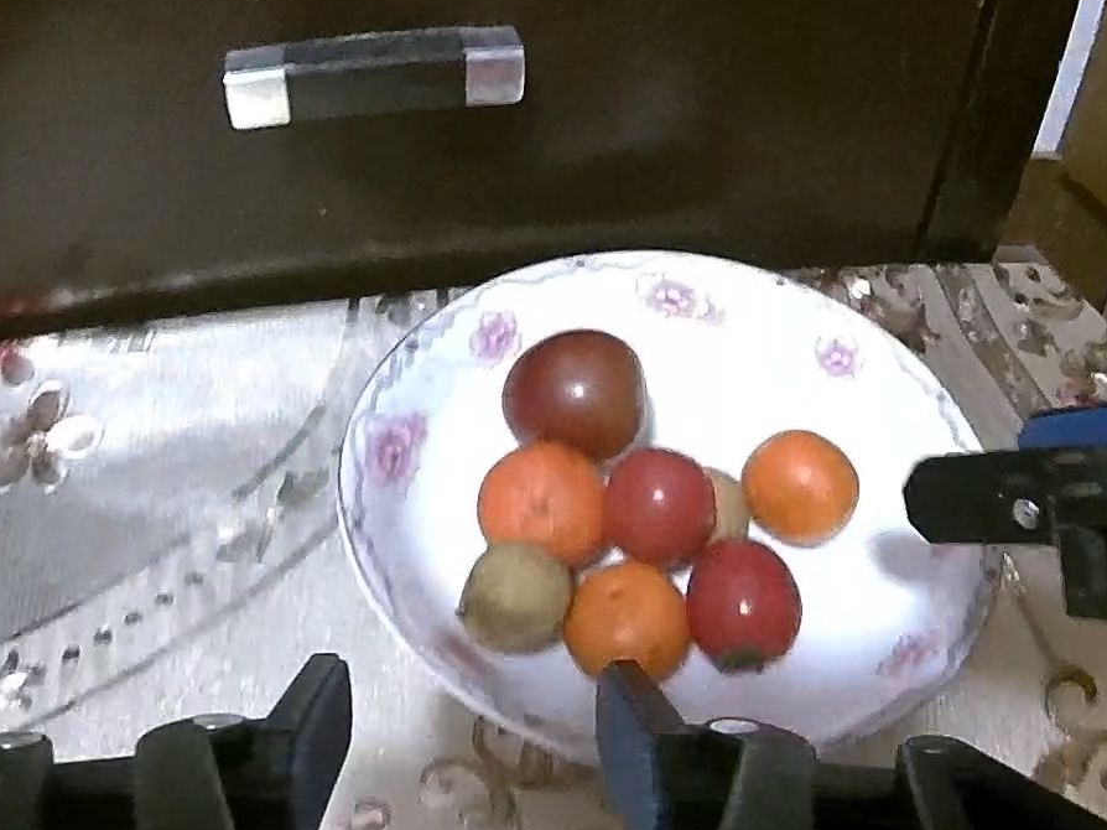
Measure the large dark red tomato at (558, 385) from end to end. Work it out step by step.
True size ≈ 3.8 cm
Endpoints: (508, 373), (644, 407)
Size in pixels = √((644 − 508)² + (407 − 373)²) = 140 px
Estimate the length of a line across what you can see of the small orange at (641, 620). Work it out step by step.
True size ≈ 2.9 cm
Endpoints: (566, 615), (688, 624)
Size in pixels = √((688 − 566)² + (624 − 615)²) = 122 px
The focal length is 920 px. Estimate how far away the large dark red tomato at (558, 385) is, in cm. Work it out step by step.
Depth = focal length × true size / size in pixels = 920 × 3.8 / 140 = 25.0 cm
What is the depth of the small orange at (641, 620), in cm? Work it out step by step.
Depth = focal length × true size / size in pixels = 920 × 2.9 / 122 = 21.9 cm
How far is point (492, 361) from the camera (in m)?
0.287
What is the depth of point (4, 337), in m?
0.316
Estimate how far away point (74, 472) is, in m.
0.276
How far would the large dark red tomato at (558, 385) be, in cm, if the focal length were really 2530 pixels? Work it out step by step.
Depth = focal length × true size / size in pixels = 2530 × 3.8 / 140 = 68.7 cm
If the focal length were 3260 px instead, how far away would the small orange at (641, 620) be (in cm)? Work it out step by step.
Depth = focal length × true size / size in pixels = 3260 × 2.9 / 122 = 77.5 cm
